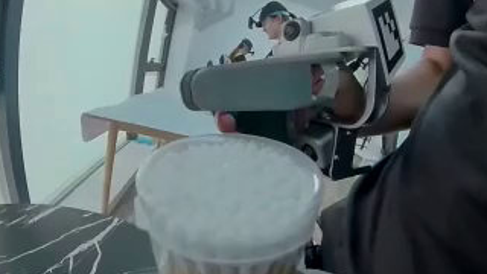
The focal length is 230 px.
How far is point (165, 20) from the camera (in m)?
2.691
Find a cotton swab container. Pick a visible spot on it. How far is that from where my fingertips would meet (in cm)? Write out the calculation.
Where the fingertips would meet: pixel (240, 265), depth ≈ 11.0 cm
Cotton swab container: pixel (227, 209), depth ≈ 7.4 cm
Forward = object depth - fingertip depth = 7.4 - 11.0 = -3.6 cm
Right of the fingertips ≈ -0.7 cm
Down from the fingertips ≈ -3.7 cm
Total distance = √(forward² + right² + down²) = √((-3.6)² + (-0.7)² + (-3.7)²) = 5.2 cm
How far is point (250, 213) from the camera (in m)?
0.072
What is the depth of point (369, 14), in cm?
12.2
